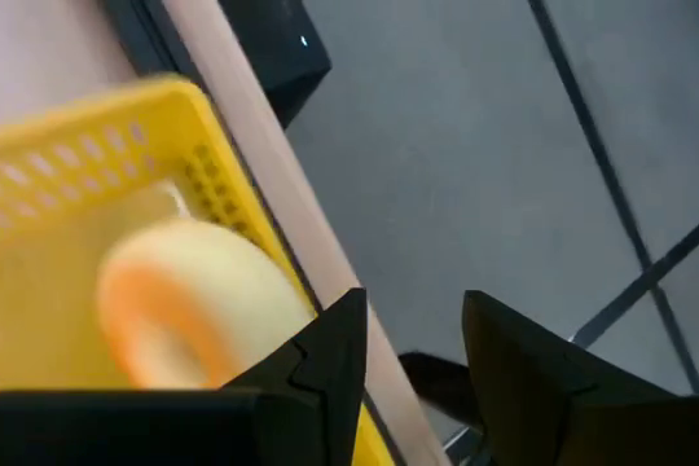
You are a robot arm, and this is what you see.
* **fingertip approach offset of the yellow basket near [82, 174]:** 4.2 centimeters
* **fingertip-to-yellow basket near [82, 174] lateral offset:** left: 11.0 centimeters
* **the white frosted donut near [202, 308] left or right of hand:** left
* **TCP to the white frosted donut near [202, 308] along tool axis:** 1.0 centimeters
